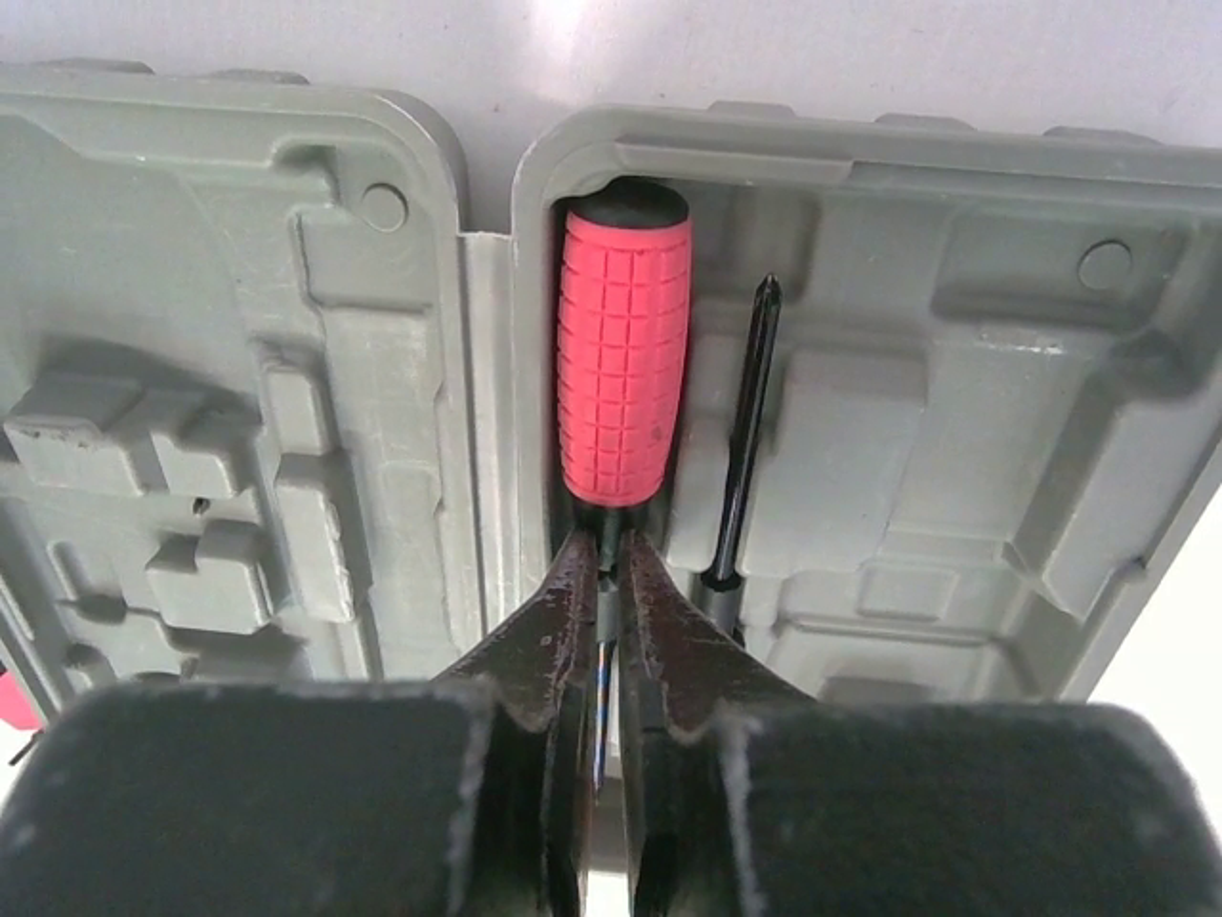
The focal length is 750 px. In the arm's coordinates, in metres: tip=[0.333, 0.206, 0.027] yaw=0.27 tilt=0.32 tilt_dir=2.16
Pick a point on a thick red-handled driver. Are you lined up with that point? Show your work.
Thick red-handled driver: at (625, 277)
Where the gripper would land: (607, 542)
Error right in the image ≈ 0.003 m
Error up in the image ≈ 0.054 m
Image right, in the arm's axes = (cos(yaw), sin(yaw)) = (cos(0.27), sin(0.27)) = (0.964, 0.267)
Image up, in the arm's axes = (-sin(yaw), cos(yaw)) = (-0.267, 0.964)
Move = error right * image right + error up * image up = 0.003 * (0.964, 0.267) + 0.054 * (-0.267, 0.964) = (-0.012, 0.053) m
New position = tip + move = (0.333, 0.206) + (-0.012, 0.053) = (0.321, 0.259) m
Distance to move = sqrt((-0.012)^2 + 0.053^2) = 0.054 m
Lined up (within 0.02 m)? 0.054 >= 0.02, so no
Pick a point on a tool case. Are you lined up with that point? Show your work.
Tool case: at (277, 390)
Where the gripper would land: (607, 542)
Error right in the image ≈ -0.066 m
Error up in the image ≈ 0.027 m
Image right, in the arm's axes = (cos(yaw), sin(yaw)) = (cos(0.27), sin(0.27)) = (0.964, 0.267)
Image up, in the arm's axes = (-sin(yaw), cos(yaw)) = (-0.267, 0.964)
Move = error right * image right + error up * image up = -0.066 * (0.964, 0.267) + 0.027 * (-0.267, 0.964) = (-0.071, 0.008) m
New position = tip + move = (0.333, 0.206) + (-0.071, 0.008) = (0.262, 0.214) m
Distance to move = sqrt((-0.071)^2 + 0.008^2) = 0.071 m
Lined up (within 0.02 m)? 0.071 >= 0.02, so no
